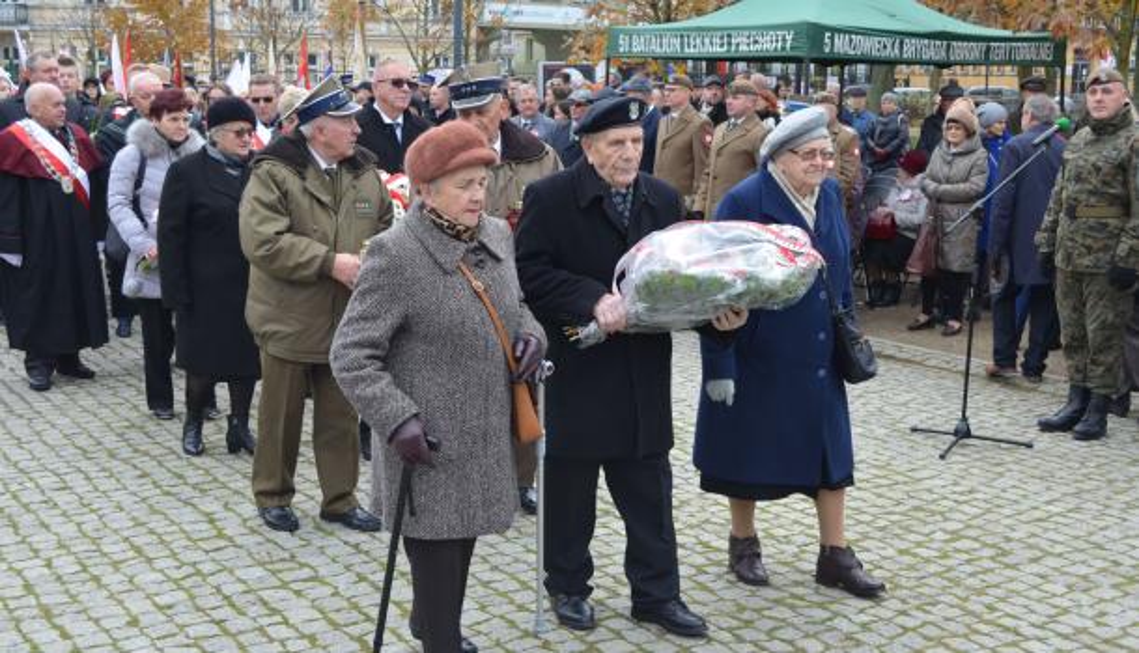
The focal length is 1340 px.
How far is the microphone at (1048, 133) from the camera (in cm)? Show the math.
Edges: (1034, 146), (1066, 117)
True size across the view ≈ 25.2 cm
Size in pixels = √((1066 − 1034)² + (146 − 117)²) = 43 px
Distance = focal length × true size ÷ size in pixels = 1340 × 25.2 ÷ 43 = 785.3 cm
